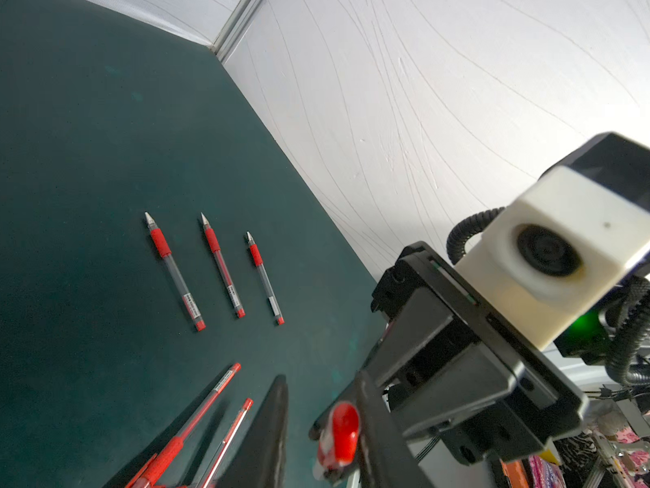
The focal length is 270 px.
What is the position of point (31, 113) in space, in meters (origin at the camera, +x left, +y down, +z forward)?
(0.292, -0.122, 0.263)

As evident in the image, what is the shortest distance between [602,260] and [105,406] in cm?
29.6

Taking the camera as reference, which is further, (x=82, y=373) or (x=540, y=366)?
(x=82, y=373)

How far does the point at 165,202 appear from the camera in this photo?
33.0cm

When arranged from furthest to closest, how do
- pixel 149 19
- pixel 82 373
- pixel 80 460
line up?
1. pixel 149 19
2. pixel 82 373
3. pixel 80 460

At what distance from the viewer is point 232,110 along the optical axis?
22.42 inches

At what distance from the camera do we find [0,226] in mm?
206

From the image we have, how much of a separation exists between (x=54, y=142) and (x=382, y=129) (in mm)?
555

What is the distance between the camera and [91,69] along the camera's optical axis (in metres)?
0.34

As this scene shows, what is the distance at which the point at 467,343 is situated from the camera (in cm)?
14.3

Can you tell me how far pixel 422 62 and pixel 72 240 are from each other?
0.63 meters

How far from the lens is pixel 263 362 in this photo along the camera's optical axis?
32.7 centimetres

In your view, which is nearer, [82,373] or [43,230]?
[82,373]

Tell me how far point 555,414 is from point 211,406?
259 mm

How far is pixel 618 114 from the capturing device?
48.2 centimetres

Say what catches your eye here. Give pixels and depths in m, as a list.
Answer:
- cap (338, 435): 0.087 m
- side wall (399, 105): 0.594 m

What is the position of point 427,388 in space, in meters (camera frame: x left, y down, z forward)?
(-0.048, 0.063, 0.131)

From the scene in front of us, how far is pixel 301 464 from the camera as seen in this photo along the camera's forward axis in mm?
299
